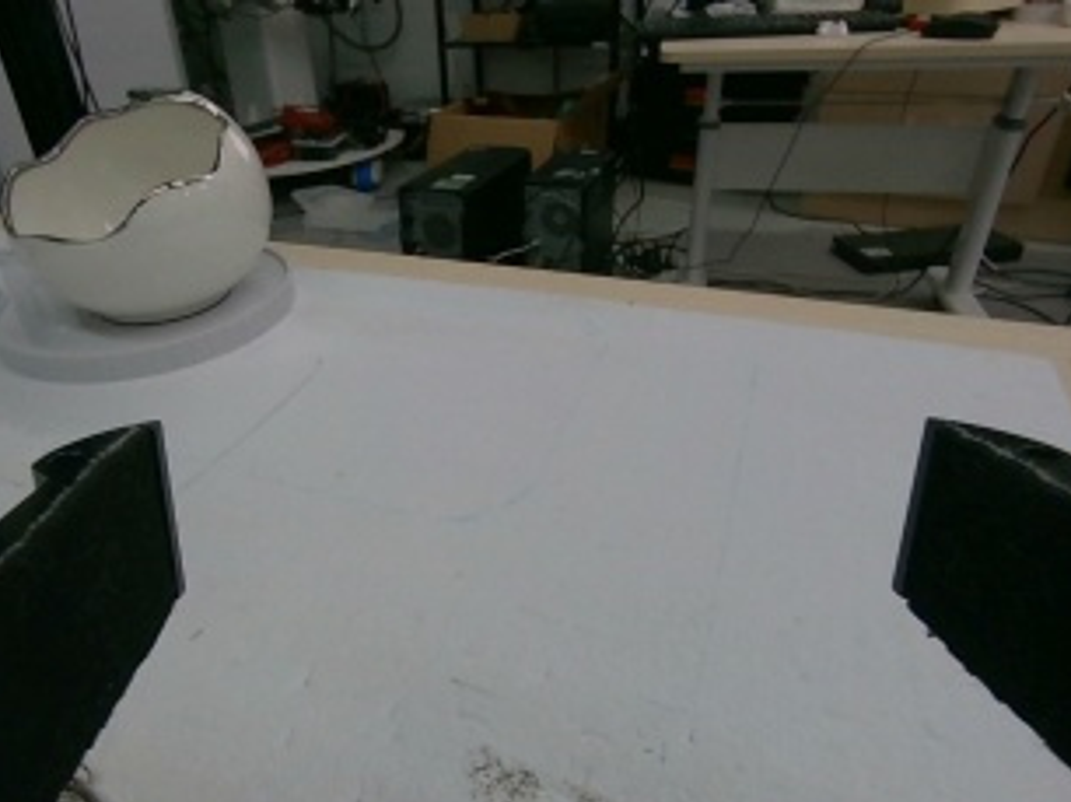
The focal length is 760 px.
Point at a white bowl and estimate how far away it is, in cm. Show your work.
Pixel: (113, 253)
Opposite edges: (32, 269), (258, 157)
Size in the image = √((258 − 32)² + (269 − 157)²) = 252 px
True size ≈ 12.5 cm
Distance from the camera = focal length × true size ÷ size in the image = 760 × 12.5 ÷ 252 = 37.7 cm
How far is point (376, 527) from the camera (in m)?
0.277
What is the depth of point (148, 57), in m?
1.561
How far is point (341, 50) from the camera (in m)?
3.107
